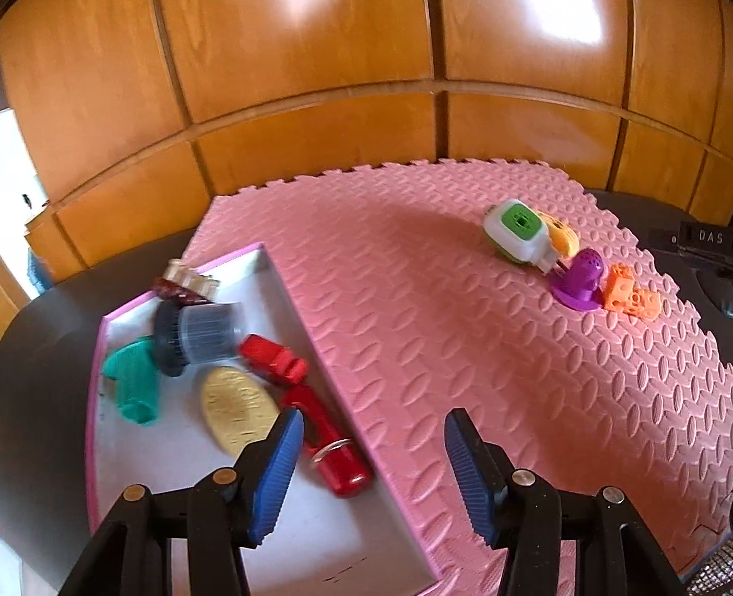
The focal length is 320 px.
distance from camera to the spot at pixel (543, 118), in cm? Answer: 42.6 cm
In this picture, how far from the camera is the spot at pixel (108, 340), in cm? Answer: 23.6 cm
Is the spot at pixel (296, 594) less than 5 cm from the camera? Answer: No
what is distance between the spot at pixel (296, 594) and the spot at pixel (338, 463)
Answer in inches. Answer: 3.2 in
